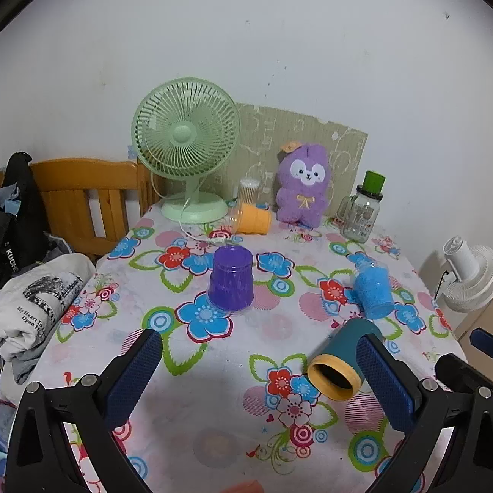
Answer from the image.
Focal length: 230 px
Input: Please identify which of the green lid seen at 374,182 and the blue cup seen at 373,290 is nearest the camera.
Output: The nearer one is the blue cup.
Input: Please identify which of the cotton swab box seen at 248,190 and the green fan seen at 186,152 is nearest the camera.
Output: The nearer one is the green fan.
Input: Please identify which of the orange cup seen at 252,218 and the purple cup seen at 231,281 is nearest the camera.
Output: The nearer one is the purple cup.
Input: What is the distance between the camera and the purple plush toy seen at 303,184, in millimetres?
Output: I'd estimate 550 millimetres.
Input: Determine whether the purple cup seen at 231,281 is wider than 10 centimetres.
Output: No
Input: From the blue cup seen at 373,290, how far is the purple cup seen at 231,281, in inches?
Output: Roughly 9.2 inches in a straight line.
